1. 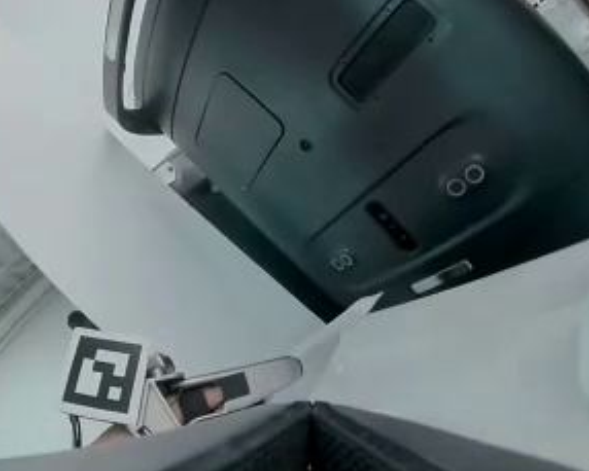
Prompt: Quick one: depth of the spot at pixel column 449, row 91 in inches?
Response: 10.7 inches

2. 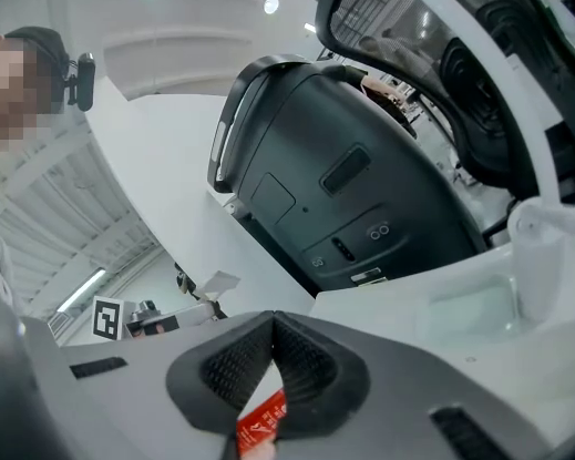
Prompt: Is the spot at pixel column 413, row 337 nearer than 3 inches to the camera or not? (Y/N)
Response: N

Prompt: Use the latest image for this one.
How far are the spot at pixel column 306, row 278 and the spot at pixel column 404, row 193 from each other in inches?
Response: 17.6 inches

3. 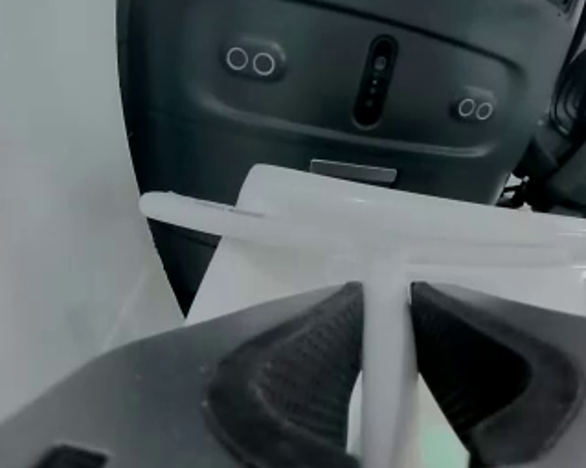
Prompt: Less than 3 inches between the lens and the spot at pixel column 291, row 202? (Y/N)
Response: N

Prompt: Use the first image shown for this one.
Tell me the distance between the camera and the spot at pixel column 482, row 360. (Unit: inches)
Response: 7.5 inches

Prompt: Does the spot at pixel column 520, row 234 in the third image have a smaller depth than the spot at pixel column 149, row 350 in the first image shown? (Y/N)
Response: Y

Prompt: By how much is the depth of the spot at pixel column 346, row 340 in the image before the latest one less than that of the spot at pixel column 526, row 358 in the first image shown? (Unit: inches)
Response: 3.7 inches

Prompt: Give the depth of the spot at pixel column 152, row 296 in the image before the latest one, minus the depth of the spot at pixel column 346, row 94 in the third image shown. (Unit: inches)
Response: 109.8 inches

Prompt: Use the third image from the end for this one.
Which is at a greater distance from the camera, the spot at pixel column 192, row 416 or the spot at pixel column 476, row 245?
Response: The spot at pixel column 476, row 245

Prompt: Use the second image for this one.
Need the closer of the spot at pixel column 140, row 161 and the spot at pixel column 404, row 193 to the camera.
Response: The spot at pixel column 404, row 193

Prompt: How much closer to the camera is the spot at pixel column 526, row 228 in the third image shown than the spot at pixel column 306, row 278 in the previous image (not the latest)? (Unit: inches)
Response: 19.2 inches

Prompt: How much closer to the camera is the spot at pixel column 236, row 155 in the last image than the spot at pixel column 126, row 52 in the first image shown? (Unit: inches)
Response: 3.5 inches

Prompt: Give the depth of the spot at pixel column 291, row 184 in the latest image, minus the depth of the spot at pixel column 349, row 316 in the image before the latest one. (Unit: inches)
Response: -6.2 inches

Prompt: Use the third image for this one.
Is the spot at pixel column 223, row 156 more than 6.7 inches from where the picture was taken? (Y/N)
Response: Y

